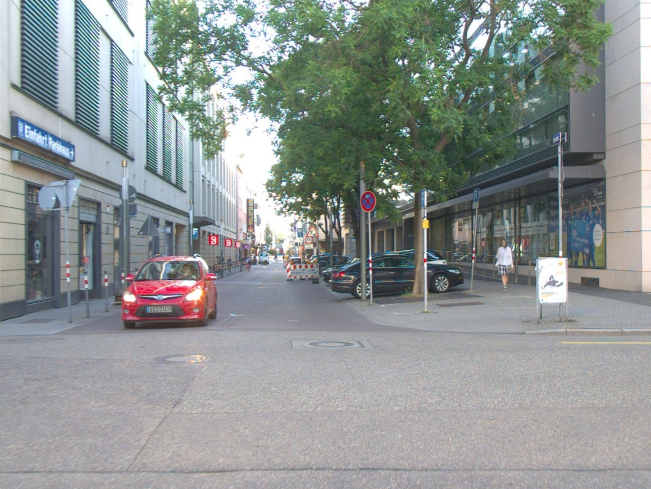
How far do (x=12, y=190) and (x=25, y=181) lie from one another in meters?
0.87

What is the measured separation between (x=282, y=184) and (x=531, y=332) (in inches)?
1912

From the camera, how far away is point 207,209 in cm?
6394

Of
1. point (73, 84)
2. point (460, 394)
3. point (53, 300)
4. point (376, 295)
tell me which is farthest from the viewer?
point (376, 295)

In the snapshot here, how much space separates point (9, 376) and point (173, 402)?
277 cm

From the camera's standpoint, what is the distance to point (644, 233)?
21.2 m

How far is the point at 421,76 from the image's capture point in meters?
15.9

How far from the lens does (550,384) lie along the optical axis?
8047mm

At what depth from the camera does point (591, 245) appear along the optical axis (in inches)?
975

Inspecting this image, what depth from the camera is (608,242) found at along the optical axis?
23396 millimetres

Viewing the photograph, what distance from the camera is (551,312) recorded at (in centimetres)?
1601

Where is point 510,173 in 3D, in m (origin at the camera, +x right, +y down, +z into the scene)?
(7.64, -2.80, 30.07)

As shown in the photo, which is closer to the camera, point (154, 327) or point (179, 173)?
point (154, 327)

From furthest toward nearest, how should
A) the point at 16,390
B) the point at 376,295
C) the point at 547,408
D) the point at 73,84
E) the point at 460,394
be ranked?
the point at 376,295 > the point at 73,84 > the point at 16,390 > the point at 460,394 > the point at 547,408

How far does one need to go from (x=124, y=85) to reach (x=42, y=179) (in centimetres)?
1178

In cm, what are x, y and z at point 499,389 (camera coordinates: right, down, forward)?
(184, 146, 769)

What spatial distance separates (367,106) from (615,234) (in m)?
8.80

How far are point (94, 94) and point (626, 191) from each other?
1842 centimetres

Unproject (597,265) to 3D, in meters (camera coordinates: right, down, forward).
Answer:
(9.05, 0.67, 24.28)

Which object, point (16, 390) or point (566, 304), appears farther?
point (566, 304)

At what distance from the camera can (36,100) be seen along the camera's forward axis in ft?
65.2

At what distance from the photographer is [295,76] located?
624 inches

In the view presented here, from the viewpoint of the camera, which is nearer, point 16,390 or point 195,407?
point 195,407
